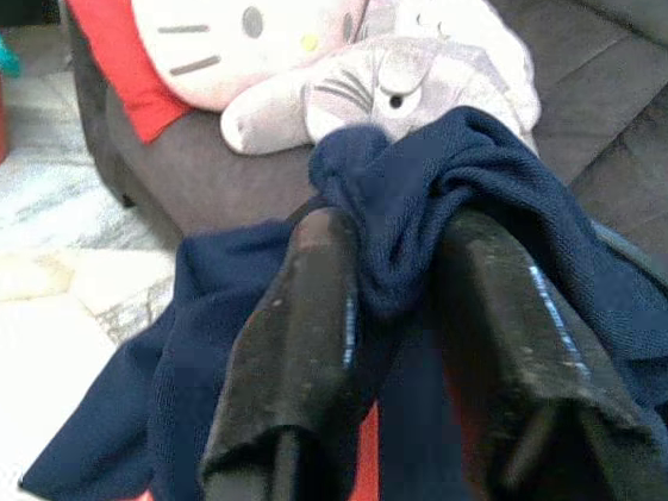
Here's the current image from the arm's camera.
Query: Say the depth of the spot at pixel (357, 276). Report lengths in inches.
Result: Roughly 2.7 in.
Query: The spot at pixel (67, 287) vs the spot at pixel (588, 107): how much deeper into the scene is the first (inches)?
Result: Roughly 5.7 in.
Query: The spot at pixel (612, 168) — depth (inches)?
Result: Roughly 32.0 in.
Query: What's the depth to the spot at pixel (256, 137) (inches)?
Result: Roughly 27.1 in.
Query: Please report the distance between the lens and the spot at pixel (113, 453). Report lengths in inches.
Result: Roughly 6.0 in.
